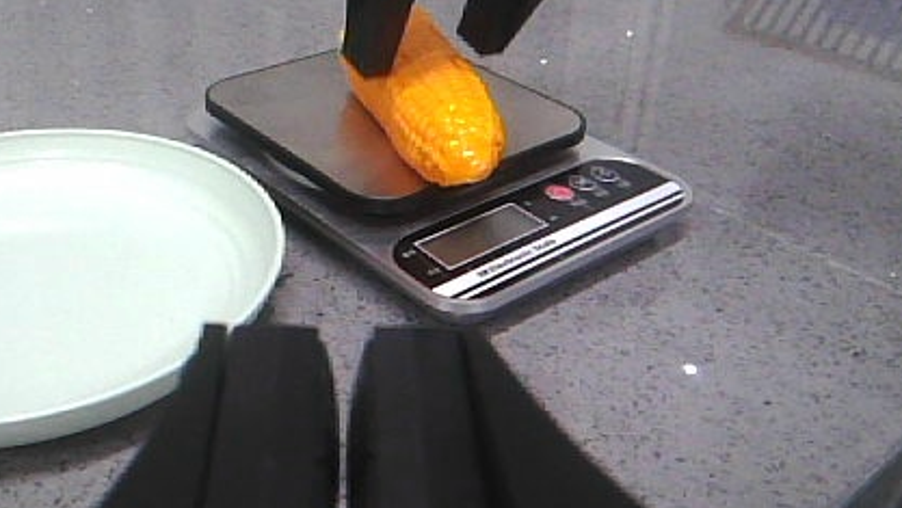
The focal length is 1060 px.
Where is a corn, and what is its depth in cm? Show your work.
Position in the image: (440, 117)
Edges: (389, 138), (477, 71)
Size in pixels = sqrt((477 - 389)^2 + (138 - 71)^2) = 111 px
Physical size ≈ 4.5 cm
Depth = focal length * physical size / size in pixels = 1060 * 4.5 / 111 = 43.0 cm
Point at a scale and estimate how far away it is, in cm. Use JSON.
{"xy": [569, 202], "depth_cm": 44.0}
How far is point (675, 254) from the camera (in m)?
0.441
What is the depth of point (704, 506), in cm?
31.9
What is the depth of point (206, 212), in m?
0.450
